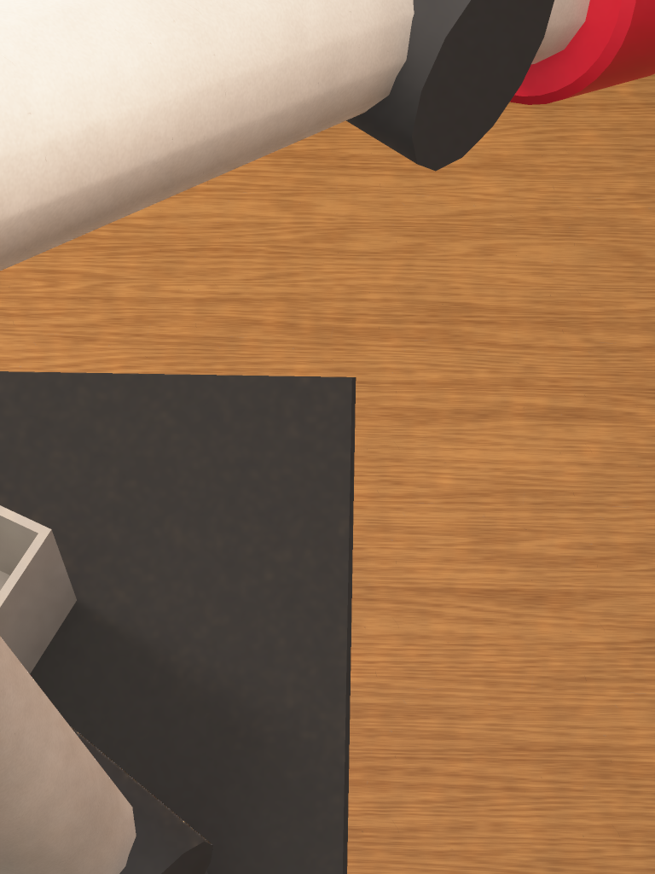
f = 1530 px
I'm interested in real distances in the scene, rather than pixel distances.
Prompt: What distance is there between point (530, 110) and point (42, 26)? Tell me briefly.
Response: Around 6.3 feet, point to point.

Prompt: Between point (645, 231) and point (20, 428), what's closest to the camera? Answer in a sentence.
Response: Point (20, 428) is nearer the lens.

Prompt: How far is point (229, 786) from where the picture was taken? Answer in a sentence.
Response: It's 2.3 feet away.

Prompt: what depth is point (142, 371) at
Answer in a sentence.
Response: It's about 6.3 feet away.

